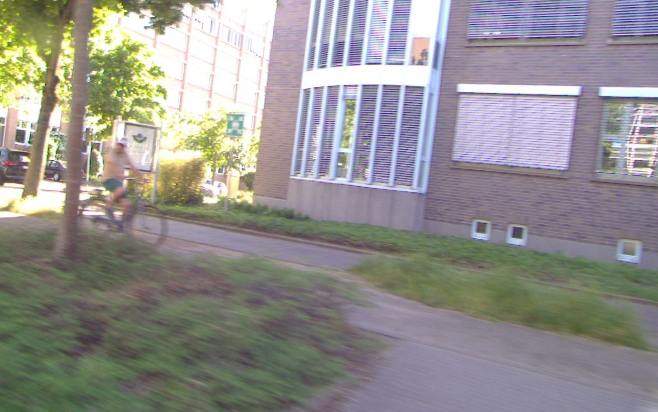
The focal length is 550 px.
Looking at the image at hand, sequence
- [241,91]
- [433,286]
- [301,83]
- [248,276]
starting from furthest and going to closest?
[241,91] > [301,83] > [433,286] > [248,276]

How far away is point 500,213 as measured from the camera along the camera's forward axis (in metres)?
16.5

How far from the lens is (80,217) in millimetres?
5250

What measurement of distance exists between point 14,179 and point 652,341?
22078 millimetres

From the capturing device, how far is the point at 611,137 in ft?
50.6

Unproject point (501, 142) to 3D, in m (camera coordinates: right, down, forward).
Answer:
(4.93, -1.78, 16.36)

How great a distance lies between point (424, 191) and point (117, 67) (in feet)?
55.7

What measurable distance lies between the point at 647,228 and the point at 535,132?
3642 mm

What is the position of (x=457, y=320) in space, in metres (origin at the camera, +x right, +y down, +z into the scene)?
(1.50, 1.30, 6.66)

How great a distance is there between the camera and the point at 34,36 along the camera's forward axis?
12.3 metres

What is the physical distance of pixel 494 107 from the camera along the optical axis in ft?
54.1

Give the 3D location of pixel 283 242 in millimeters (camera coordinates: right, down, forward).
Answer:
(-1022, 777, 12172)

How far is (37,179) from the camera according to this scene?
11962 millimetres

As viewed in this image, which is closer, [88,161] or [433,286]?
[88,161]

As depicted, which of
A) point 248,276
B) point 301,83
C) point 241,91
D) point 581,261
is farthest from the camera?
point 241,91

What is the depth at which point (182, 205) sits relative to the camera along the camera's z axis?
16586 mm

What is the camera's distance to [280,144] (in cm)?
1968

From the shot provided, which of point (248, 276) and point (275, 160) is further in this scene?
point (275, 160)

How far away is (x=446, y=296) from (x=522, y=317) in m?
0.97

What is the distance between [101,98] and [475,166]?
664 inches

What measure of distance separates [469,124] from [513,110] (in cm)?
125

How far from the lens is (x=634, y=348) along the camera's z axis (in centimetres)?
638

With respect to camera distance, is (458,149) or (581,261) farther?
(458,149)
